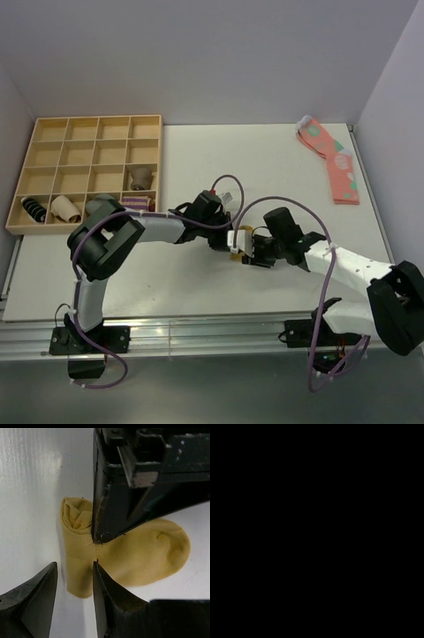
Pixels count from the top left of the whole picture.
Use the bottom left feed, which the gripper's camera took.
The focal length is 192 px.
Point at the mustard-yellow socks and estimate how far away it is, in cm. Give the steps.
Position in the image: (140, 554)
Endpoints: (64, 548), (190, 544)
Size in pixels = sqrt((190 - 64)^2 + (548 - 544)^2) = 126 px
True size ≈ 11.5 cm
Depth = focal length * true size / size in pixels = 192 * 11.5 / 126 = 17.5 cm
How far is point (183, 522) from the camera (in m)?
0.191
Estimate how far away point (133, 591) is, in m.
0.192
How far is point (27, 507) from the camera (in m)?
0.155
